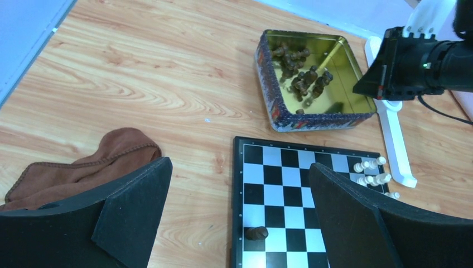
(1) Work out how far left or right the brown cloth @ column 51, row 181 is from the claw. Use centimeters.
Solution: left 24.5 cm
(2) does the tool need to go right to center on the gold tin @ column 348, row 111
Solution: yes
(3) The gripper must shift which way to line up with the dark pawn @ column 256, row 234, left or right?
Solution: right
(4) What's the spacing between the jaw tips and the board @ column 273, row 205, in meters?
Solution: approx. 0.233 m
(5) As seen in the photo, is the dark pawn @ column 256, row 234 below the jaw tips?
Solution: yes
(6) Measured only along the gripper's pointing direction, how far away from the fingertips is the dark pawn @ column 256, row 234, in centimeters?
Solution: approx. 1.7 cm
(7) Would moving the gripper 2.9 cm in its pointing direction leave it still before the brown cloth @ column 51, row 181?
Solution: yes
